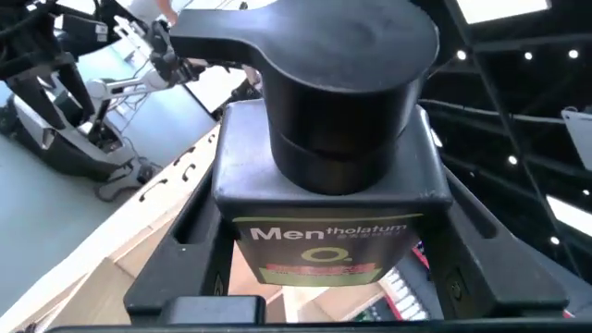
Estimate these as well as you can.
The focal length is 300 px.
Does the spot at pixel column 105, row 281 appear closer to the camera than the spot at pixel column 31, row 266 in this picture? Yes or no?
yes
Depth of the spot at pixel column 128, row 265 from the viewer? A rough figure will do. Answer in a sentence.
The spot at pixel column 128, row 265 sits 67 cm from the camera.
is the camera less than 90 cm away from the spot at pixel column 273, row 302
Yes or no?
yes
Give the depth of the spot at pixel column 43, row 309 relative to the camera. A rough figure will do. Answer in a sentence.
The picture puts the spot at pixel column 43, row 309 at a depth of 68 cm.
